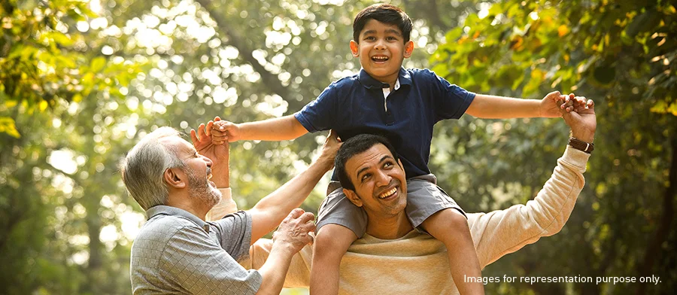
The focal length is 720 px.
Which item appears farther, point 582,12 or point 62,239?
point 62,239

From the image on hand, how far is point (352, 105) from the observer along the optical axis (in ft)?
10.4

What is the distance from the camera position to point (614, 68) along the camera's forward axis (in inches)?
181

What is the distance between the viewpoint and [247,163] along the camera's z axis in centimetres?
1150

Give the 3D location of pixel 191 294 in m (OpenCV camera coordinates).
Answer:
(-0.55, 0.55, 2.67)

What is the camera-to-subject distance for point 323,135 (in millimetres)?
9453

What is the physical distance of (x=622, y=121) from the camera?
808 centimetres

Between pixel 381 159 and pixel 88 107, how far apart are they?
951 cm

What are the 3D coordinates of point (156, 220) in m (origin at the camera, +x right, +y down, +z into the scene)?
(-0.69, 0.28, 2.73)

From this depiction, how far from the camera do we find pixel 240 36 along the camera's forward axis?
33.8 ft

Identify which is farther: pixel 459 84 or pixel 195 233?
pixel 459 84

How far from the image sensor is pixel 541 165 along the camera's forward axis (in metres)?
8.84

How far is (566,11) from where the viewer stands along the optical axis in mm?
4867

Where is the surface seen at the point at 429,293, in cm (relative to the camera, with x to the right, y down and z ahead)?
(39, 63, 309)

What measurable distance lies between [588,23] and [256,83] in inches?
252

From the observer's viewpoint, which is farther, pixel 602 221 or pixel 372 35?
pixel 602 221

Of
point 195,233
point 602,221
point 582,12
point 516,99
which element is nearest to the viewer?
point 195,233

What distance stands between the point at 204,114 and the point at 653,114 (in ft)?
19.6

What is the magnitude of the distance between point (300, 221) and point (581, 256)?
7.79 meters

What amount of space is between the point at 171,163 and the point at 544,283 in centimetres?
839

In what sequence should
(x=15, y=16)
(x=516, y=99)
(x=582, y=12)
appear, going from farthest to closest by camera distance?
(x=15, y=16) → (x=582, y=12) → (x=516, y=99)

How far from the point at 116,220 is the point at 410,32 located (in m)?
15.5

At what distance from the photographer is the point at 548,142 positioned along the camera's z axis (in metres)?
7.87
